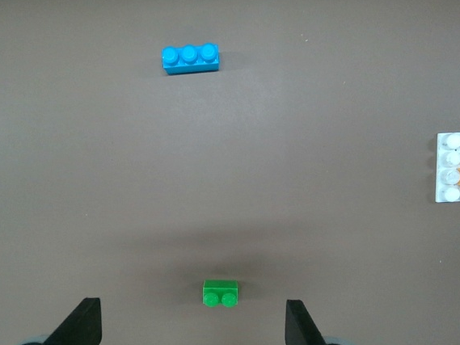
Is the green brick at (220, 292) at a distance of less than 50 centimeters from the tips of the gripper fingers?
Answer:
Yes
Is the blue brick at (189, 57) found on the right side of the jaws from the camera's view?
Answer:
No
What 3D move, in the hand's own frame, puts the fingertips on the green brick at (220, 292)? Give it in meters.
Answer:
Right: 0.020 meters, down: 0.157 meters, forward: 0.380 meters.
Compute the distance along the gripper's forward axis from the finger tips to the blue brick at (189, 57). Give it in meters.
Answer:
Approximately 0.366 meters.
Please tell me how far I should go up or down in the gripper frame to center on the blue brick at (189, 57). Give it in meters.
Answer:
Up: 0.244 meters.
